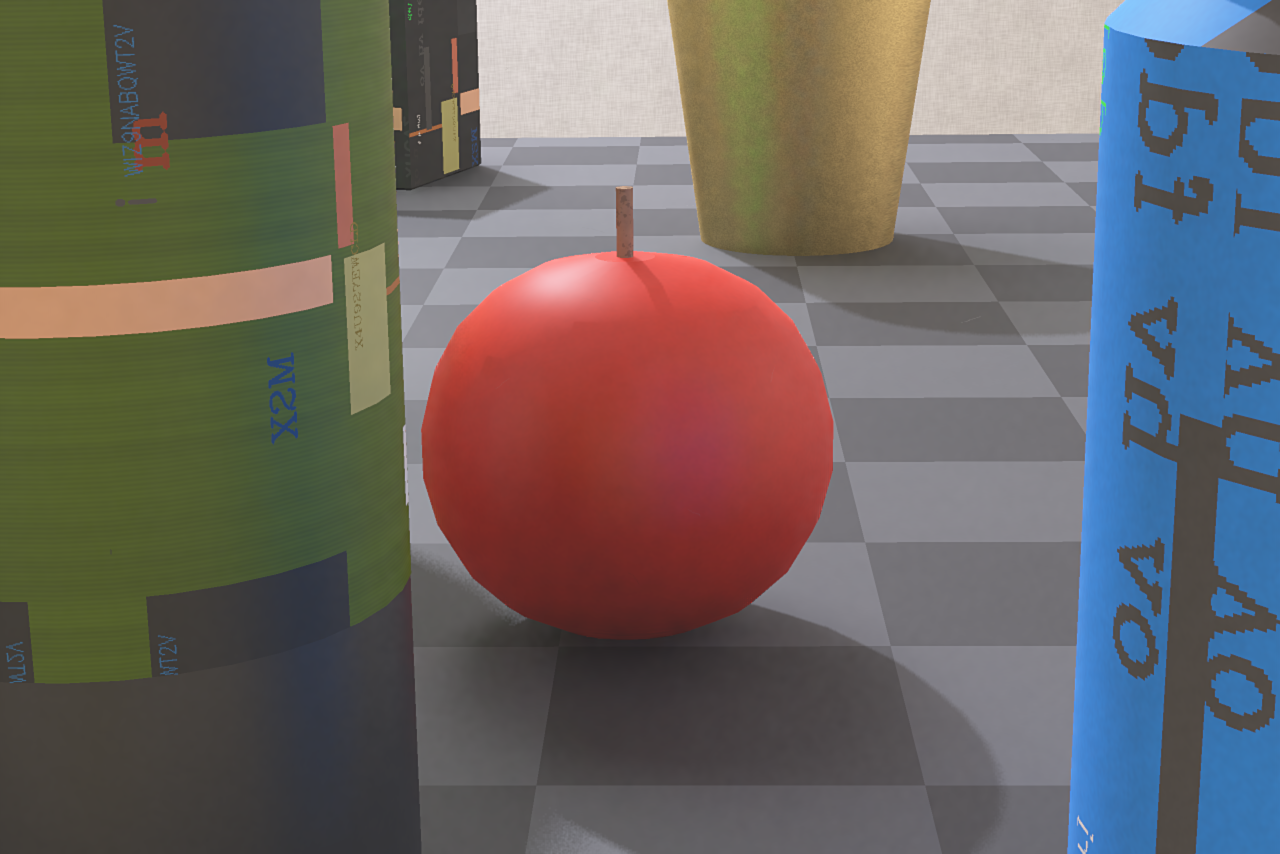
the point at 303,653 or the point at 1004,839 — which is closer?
the point at 303,653

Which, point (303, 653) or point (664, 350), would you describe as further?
point (664, 350)

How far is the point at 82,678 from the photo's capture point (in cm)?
20.5

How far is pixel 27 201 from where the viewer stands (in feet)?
0.633

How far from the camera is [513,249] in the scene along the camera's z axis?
0.637m

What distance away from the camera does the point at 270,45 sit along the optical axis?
199mm

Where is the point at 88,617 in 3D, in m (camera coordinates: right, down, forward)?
(-0.051, 0.018, 0.203)

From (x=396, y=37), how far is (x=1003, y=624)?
452 millimetres

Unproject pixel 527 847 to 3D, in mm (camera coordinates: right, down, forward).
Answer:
(-13, 50, 260)

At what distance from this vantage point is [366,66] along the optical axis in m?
0.211

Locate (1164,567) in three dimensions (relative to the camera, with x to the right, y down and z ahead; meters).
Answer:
(0.043, 0.012, 0.181)

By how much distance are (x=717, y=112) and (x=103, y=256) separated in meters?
0.433

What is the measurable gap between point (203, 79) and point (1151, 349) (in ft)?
0.282

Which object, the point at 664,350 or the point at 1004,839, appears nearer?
the point at 1004,839

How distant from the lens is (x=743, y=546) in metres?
0.306

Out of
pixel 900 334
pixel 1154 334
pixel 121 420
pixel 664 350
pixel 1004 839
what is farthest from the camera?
pixel 900 334

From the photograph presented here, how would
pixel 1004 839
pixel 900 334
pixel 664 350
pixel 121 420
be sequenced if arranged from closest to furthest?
pixel 121 420 < pixel 1004 839 < pixel 664 350 < pixel 900 334

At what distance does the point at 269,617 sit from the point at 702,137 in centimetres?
43.1

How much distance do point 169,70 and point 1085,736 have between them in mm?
102

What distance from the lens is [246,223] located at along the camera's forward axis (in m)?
0.200

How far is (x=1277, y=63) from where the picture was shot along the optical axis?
0.532 feet

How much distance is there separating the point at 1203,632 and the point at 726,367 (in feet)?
0.433

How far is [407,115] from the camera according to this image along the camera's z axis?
73.8 cm
